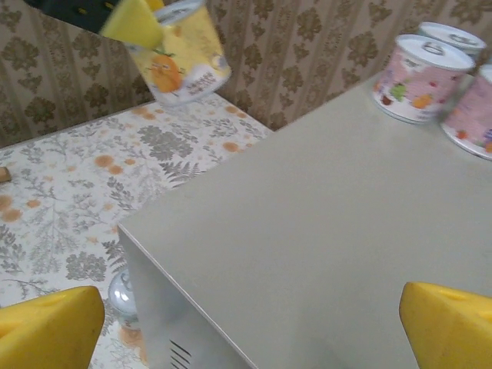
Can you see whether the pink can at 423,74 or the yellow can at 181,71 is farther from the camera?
The pink can
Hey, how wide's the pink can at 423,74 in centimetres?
Approximately 7cm
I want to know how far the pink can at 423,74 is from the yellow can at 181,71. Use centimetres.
Approximately 22cm
